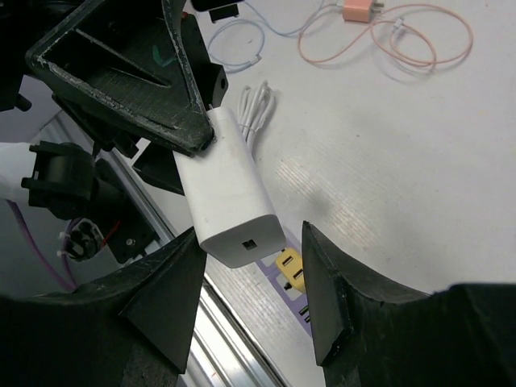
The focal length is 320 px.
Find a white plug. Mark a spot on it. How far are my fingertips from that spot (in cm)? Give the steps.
Where the fingertips would meet: pixel (253, 231), depth ≈ 14.9 cm
White plug: pixel (237, 226), depth ≈ 11.7 cm
Ahead = object depth − fingertip depth = 11.7 − 14.9 = -3.2 cm
Right of the fingertips ≈ -0.5 cm
Down from the fingertips ≈ -0.6 cm
Straight-line distance = √(ahead² + right² + down²) = √((-3.2)² + (-0.5)² + (-0.6)²) = 3.3 cm
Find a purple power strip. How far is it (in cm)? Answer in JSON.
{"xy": [296, 305], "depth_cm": 35.3}
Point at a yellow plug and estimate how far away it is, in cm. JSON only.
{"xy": [289, 262], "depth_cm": 32.9}
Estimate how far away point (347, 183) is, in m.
0.42
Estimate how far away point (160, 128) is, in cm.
12.9
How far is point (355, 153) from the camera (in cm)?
42.9
